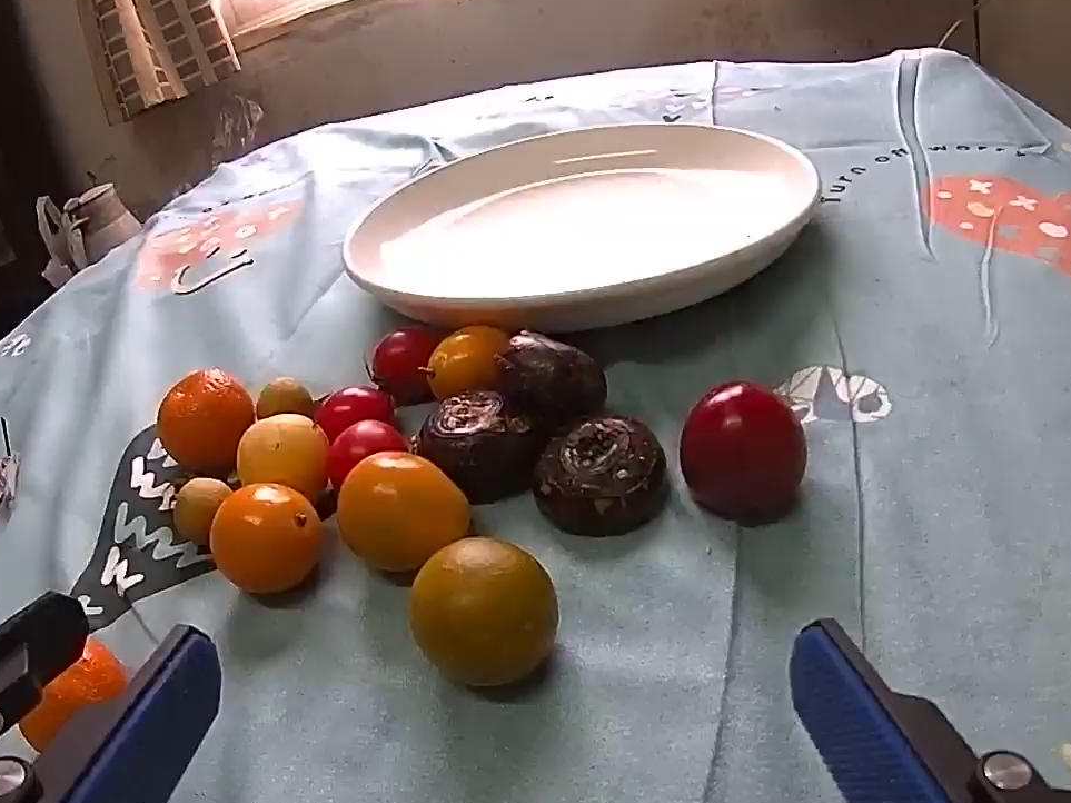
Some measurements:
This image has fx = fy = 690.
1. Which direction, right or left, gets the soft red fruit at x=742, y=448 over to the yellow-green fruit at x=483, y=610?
Left
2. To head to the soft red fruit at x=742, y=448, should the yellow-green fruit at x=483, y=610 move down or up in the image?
Up
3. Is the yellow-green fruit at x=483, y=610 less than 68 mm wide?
Yes
